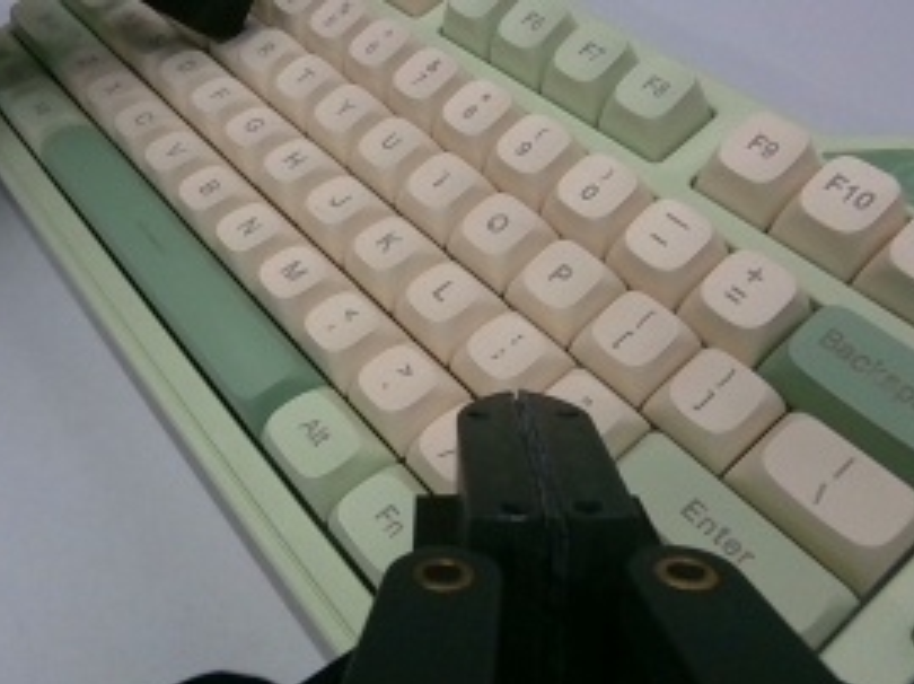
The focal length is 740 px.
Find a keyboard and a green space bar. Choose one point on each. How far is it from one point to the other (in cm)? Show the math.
Keyboard: pixel (401, 208), depth ~ 16.7 cm
Green space bar: pixel (252, 364), depth ~ 14.9 cm
Difference across the image ~ 4.6 cm
Depth difference = 16.7 - 14.9 = 1.8 cm
Distance = sqrt(difference across the image**2 + depth difference**2) = sqrt(4.6**2 + 1.8**2) = 4.9 cm
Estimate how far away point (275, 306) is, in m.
0.155
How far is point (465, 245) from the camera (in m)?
0.154
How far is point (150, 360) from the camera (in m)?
0.162
